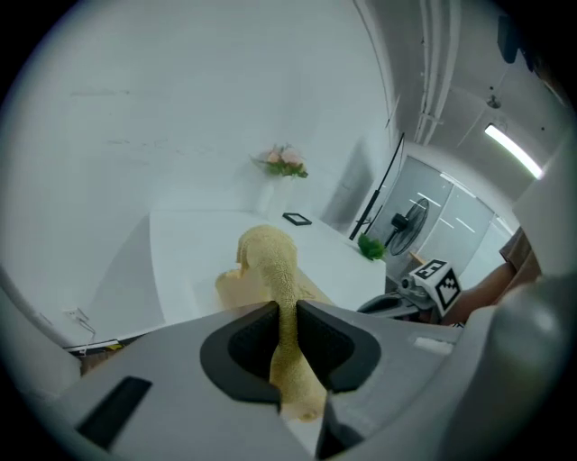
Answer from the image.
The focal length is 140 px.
**Question:** Find the depth of the cloth located at (270, 262).
**Answer:** Close to 11.0 cm.

**Question:** Does the gap between the lens and point (212, 309) exceed 10 cm? (yes/no)
**Answer:** yes

**Question:** Check whether the distance from the camera to point (410, 201) is below 140 cm. (yes/no)
**Answer:** no

**Question:** Can you tell me whether point (214, 144) or point (385, 302) is closer to the camera?
**Answer:** Point (385, 302) sits closer.

**Question:** Report the depth value at point (209, 208).
**Answer:** The depth is 45.1 cm.

**Question:** distance from camera to point (238, 230)?
**Answer:** Point (238, 230) sits about 41.8 cm away.

